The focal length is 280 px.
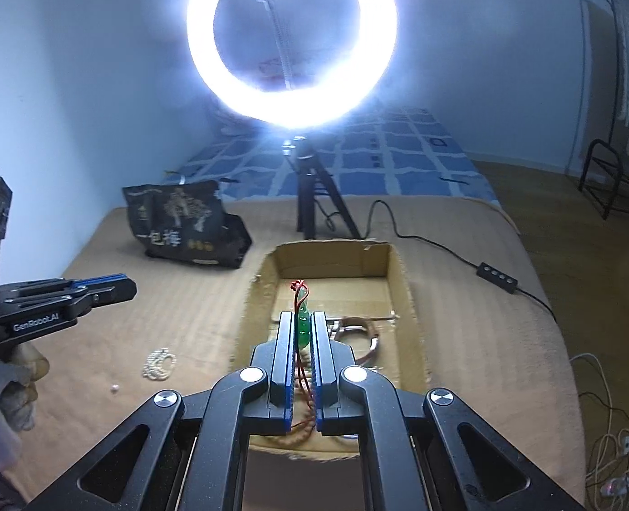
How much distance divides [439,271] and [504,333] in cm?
13.7

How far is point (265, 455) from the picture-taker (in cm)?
22.2

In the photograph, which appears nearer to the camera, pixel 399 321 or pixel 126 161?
pixel 399 321

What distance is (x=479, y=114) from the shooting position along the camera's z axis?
125.9cm

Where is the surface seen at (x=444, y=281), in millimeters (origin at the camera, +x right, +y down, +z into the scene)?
(189, 38, 372)

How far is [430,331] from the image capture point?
1.033 feet

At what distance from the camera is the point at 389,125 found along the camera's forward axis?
1.017 m

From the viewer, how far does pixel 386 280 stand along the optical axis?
1.254 ft

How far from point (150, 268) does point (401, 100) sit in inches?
57.09

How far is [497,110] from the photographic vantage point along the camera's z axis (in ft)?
3.980

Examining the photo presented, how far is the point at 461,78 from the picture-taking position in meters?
1.148

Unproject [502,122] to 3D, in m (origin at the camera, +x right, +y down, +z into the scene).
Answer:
(1.138, -0.778, 1.252)

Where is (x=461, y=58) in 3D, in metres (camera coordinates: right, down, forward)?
(0.810, -1.047, 1.067)

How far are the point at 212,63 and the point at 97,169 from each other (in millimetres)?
542

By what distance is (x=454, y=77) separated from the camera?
1156mm

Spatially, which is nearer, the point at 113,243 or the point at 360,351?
the point at 360,351

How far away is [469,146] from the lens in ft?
4.615

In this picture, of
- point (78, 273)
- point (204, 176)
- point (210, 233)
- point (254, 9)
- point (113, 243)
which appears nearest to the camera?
point (254, 9)

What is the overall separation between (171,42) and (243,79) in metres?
0.842

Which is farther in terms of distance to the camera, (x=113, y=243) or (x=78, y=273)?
(x=113, y=243)

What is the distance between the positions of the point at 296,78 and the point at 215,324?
0.331 metres

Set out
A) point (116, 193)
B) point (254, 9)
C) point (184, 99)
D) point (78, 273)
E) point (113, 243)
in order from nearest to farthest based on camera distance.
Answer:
1. point (254, 9)
2. point (78, 273)
3. point (113, 243)
4. point (116, 193)
5. point (184, 99)

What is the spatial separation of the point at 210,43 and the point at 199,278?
357mm
